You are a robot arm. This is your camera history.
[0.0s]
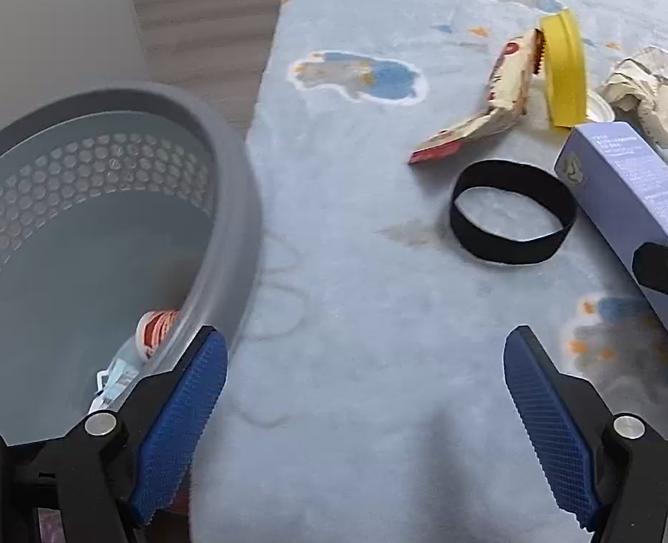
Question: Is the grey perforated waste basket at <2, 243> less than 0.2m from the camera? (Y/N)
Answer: N

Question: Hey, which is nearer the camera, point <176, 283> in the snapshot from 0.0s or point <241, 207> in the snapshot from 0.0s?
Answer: point <241, 207> in the snapshot from 0.0s

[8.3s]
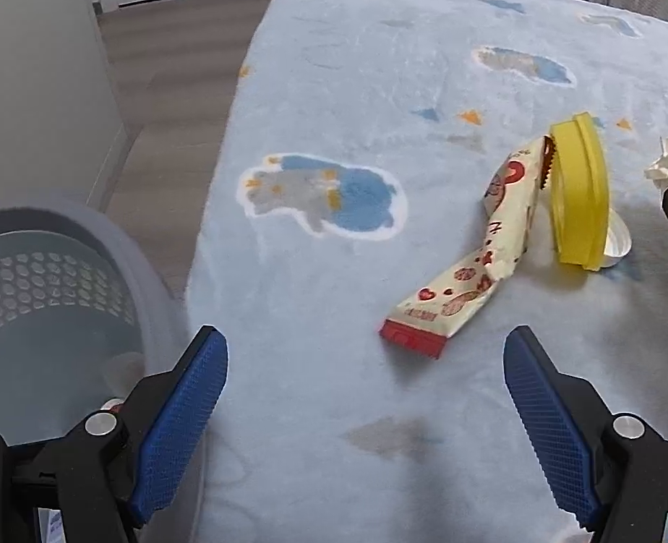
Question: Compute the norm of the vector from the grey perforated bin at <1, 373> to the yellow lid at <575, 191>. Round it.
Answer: 0.40m

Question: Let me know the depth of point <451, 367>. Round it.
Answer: 0.18m

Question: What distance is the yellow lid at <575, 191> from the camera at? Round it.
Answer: 0.16m

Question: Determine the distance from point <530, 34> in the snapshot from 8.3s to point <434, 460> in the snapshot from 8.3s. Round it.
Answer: 0.40m

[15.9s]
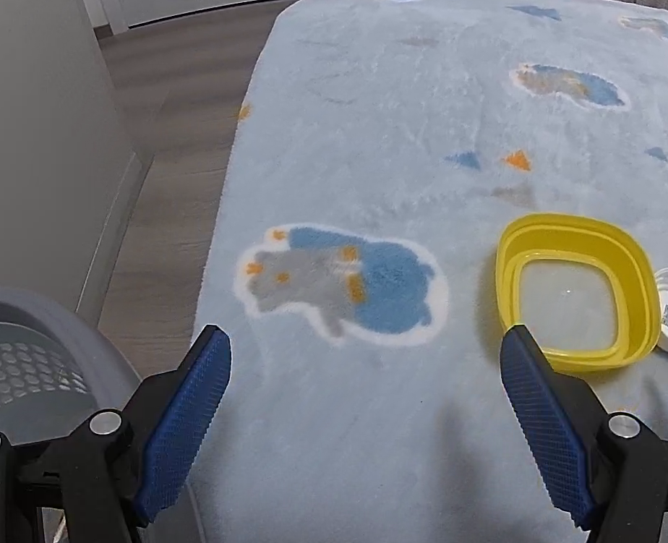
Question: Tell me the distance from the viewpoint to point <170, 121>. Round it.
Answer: 1.08m

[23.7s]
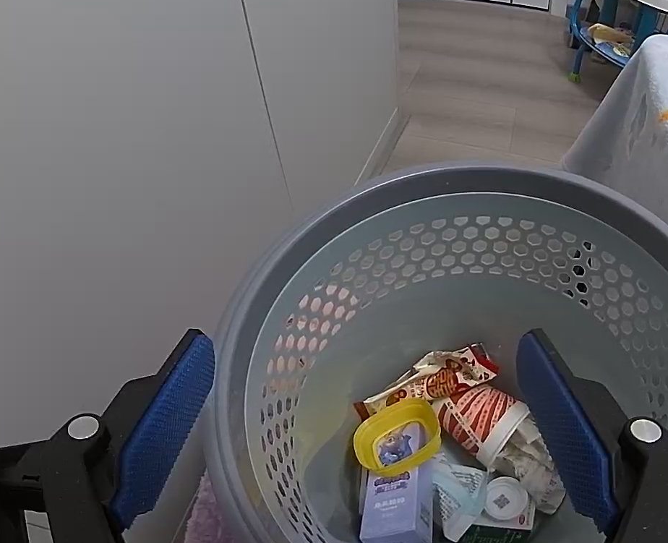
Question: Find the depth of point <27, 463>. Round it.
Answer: 0.07m

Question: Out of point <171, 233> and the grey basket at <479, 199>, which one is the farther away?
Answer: point <171, 233>

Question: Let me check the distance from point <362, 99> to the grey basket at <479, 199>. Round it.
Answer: 0.59m

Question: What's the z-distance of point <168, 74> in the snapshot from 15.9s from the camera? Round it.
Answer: 1.24m

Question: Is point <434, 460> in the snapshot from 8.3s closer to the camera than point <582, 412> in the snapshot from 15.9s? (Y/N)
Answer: N

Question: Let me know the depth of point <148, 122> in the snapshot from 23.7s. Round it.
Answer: 0.34m

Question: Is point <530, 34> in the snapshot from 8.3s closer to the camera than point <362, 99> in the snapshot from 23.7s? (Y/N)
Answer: Y

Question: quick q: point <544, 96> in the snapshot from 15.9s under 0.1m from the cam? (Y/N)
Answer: N

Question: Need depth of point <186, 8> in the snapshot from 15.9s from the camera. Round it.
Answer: 1.51m

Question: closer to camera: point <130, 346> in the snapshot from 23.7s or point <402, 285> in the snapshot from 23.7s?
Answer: point <402, 285> in the snapshot from 23.7s

